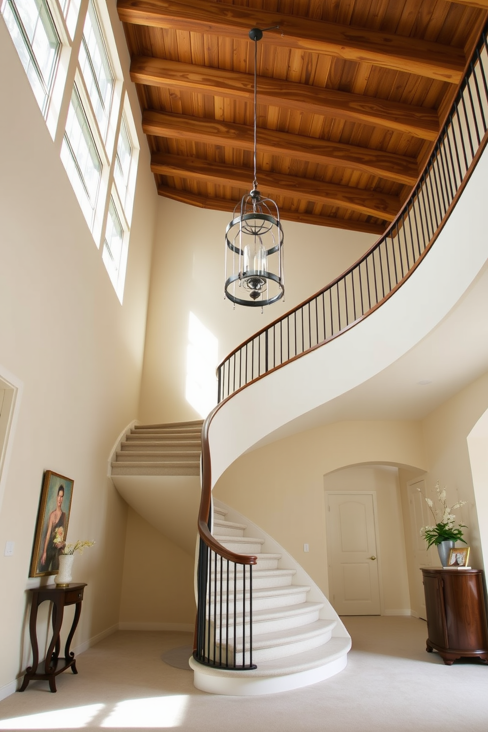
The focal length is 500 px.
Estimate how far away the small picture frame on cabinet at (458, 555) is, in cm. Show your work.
Opposite edges: (449, 556), (469, 556)
True size ~ 21.5 cm
Apparent size = 469 - 449 = 20 px
Distance = focal length * true size / apparent size = 500 * 21.5 / 20 = 537.5 cm
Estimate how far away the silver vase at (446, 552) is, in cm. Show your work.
Opposite edges: (445, 540), (445, 566)
True size ~ 29.3 cm
Apparent size = 566 - 540 = 26 px
Distance = focal length * true size / apparent size = 500 * 29.3 / 26 = 563.5 cm
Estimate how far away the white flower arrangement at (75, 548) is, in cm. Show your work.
Opposite edges: (60, 551), (94, 543)
True size ~ 30.2 cm
Apparent size = sqrt((94 - 60)**2 + (551 - 543)**2) = 35 px
Distance = focal length * true size / apparent size = 500 * 30.2 / 35 = 431.4 cm
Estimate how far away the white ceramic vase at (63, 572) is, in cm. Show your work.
Opposite edges: (65, 554), (62, 586)
True size ~ 27.4 cm
Apparent size = sqrt((65 - 62)**2 + (586 - 554)**2) = 32 px
Distance = focal length * true size / apparent size = 500 * 27.4 / 32 = 428.1 cm
